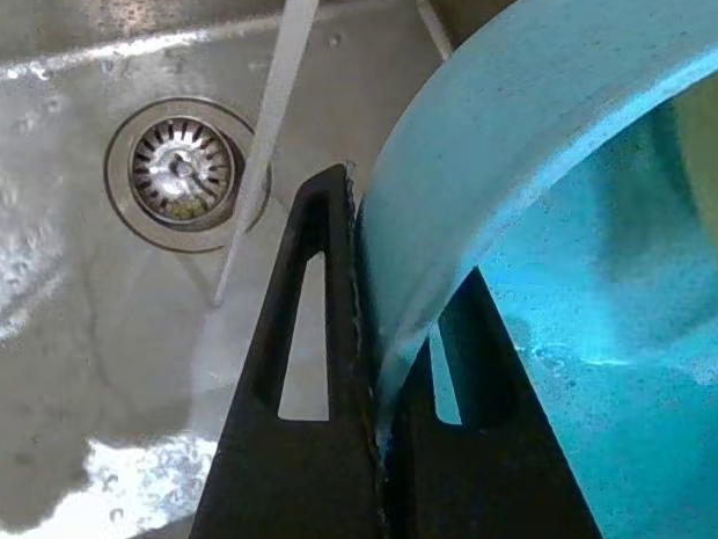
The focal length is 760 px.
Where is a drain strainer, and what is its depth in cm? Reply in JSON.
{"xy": [174, 158], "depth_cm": 52.7}
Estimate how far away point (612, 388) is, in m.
0.182
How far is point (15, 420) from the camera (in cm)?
45.6
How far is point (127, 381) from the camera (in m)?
0.479
